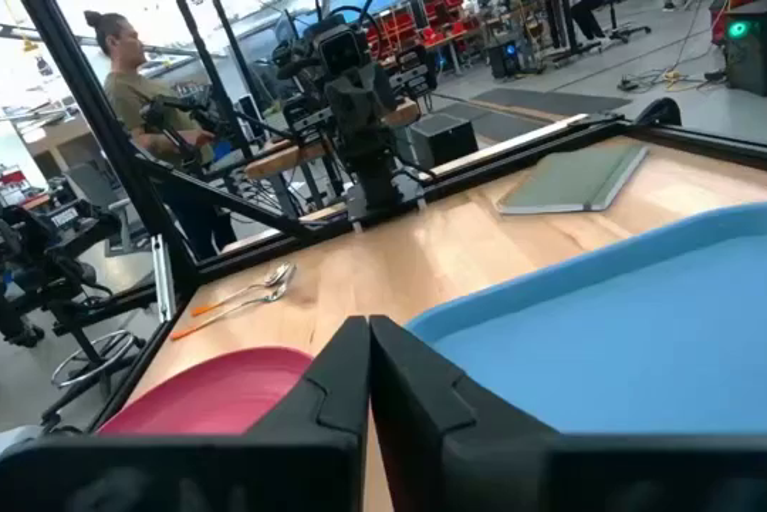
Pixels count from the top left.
Would the pink plate seen at (220,396) get closer to the centre if the camera's view shifted left?
Yes.
Which half of the photo, left or right, would you crop off to get rid of the part of the pink plate seen at (220,396)?
Left.
To look directly at the tray seen at (627,342), should a person facing the camera head-on turn left or right?
Left.
